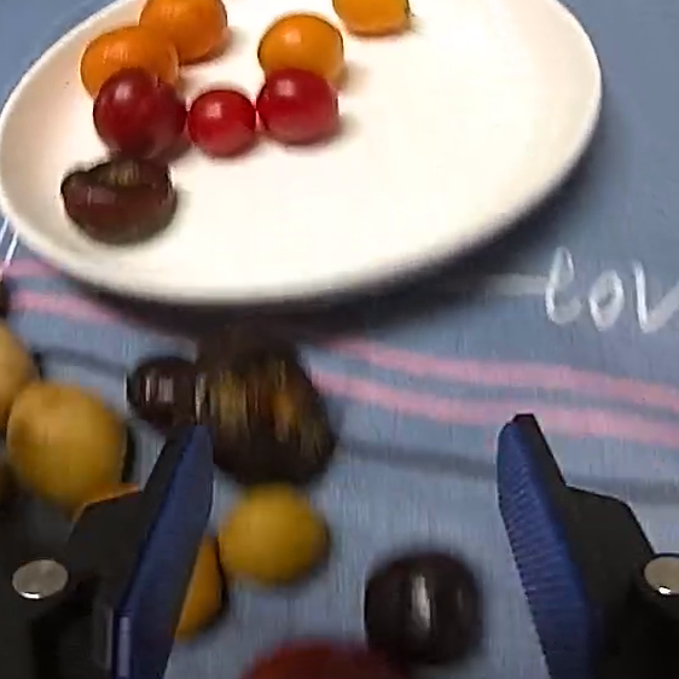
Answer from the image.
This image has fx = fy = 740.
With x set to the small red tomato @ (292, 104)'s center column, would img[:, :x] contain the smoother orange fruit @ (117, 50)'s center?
yes

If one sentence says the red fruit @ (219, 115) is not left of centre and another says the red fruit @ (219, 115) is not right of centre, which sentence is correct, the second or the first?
the second

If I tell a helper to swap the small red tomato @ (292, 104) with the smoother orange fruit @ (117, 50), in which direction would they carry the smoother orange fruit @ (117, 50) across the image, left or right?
right

